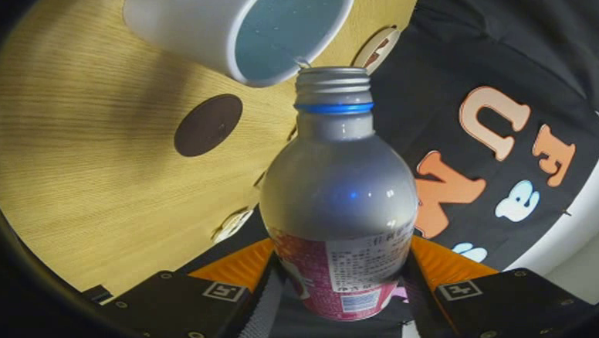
The black fabric wall located at <530, 28> and the silver bottle located at <337, 198> differ in depth, and the closer of them is the silver bottle.
Relative to the point at <215, 295>, the point at <351, 49> is further back by 43.0cm.
The vector from the silver bottle located at <337, 198> to the black fabric wall located at <530, 28> has a length of 107.4cm.
